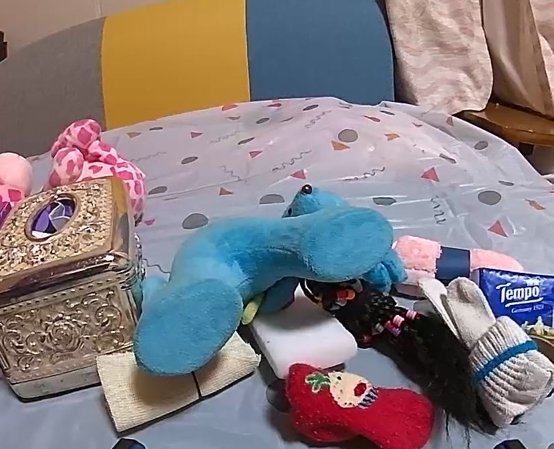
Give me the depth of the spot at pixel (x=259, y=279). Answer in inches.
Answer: 10.5
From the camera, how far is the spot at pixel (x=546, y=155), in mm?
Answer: 941
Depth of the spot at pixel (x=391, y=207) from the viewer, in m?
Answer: 0.486
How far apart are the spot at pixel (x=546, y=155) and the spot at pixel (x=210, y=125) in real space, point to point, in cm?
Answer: 86.4
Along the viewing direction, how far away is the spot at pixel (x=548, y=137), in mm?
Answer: 833
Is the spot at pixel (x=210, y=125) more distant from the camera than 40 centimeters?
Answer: yes
